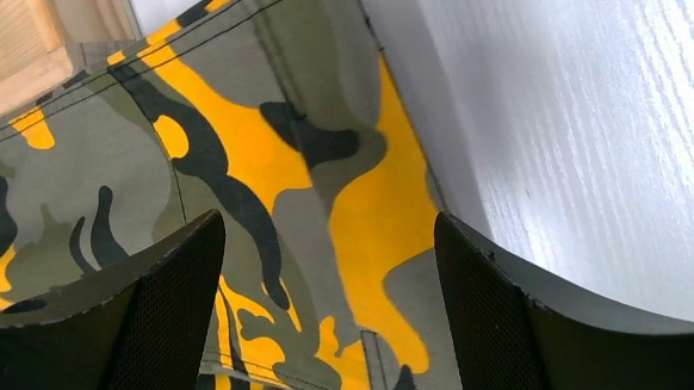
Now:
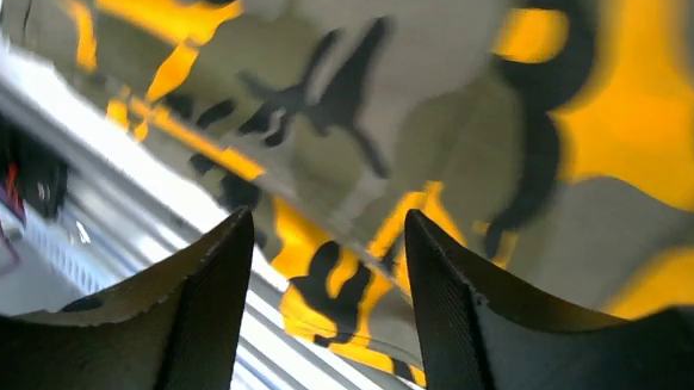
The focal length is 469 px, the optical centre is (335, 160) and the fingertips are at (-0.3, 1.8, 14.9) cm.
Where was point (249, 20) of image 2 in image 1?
[26, 250]
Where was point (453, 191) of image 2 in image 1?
[231, 274]
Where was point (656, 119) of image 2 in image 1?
[260, 137]
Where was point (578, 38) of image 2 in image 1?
[189, 119]
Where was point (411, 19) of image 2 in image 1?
[114, 177]
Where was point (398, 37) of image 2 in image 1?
[114, 195]
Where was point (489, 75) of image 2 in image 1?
[179, 175]
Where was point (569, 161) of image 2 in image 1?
[259, 199]
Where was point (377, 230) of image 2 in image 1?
[216, 341]
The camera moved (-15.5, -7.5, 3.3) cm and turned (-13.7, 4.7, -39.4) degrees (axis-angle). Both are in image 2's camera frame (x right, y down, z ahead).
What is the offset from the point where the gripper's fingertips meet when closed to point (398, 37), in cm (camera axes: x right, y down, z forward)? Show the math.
Match in image 1: (114, 195)
Lens distortion: small
With the camera's turn undone = (114, 195) rotated by (13.7, -4.7, 39.4) degrees = (126, -87)
Shift in x = 126 - 398 = -272 px
Pixels from centre = 126 - 335 = -209 px
Depth = (focal length × move right - pixels from centre × move ahead) / shift = (469 × (-15.5) - (-209) × 3.3) / (-272) = (-7269.5 - (-689.7)) / (-272) = -6579.8 / (-272) = 24.2 cm
Right of the camera = (x - centre x) × depth / focal length = (398 - 335) × 24.2 / 469 = 3.3 cm
Down from the camera = (y - centre y) × depth / focal length = (37 - 160) × 24.2 / 469 = -6.3 cm
Offset = (right, down, depth) - fingertips = (3.3, -6.3, 24.2) - (-0.3, 1.8, 14.9) = (3.6, -8.1, 9.3) cm
Is that point where the fingertips would close? no
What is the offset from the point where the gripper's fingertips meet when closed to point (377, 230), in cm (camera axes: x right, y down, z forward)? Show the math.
Match in image 1: (216, 341)
Lens distortion: small
With the camera's turn undone = (216, 341) rotated by (13.7, -4.7, 39.4) degrees = (131, 107)
Shift in x = 131 - 377 = -246 px
Pixels from centre = 131 - 335 = -204 px
Depth = (focal length × move right - pixels from centre × move ahead) / shift = (469 × (-15.5) - (-204) × 3.3) / (-246) = (-7269.5 - (-673.2)) / (-246) = -6596.3 / (-246) = 26.8 cm
Right of the camera = (x - centre x) × depth / focal length = (377 - 335) × 26.8 / 469 = 2.4 cm
Down from the camera = (y - centre y) × depth / focal length = (230 - 160) × 26.8 / 469 = 4.0 cm
Offset = (right, down, depth) - fingertips = (2.4, 4.0, 26.8) - (-0.3, 1.8, 14.9) = (2.7, 2.2, 11.9) cm
Is that point where the fingertips would close? no
